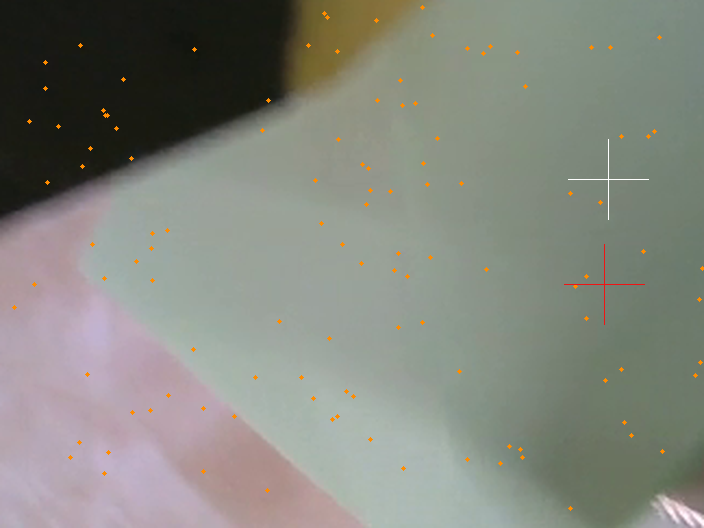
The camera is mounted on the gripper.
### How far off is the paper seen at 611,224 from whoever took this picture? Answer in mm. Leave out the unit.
103

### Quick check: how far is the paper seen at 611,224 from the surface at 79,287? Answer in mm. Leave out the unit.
96

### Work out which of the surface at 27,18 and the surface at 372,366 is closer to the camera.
surface at 27,18

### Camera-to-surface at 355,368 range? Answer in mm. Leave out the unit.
126

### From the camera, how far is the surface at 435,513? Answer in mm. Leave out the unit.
124

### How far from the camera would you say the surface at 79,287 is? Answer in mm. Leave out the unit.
155

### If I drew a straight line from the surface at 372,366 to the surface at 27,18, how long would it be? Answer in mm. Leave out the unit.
76

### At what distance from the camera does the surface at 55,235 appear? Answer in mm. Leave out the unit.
155

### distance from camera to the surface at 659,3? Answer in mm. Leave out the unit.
95

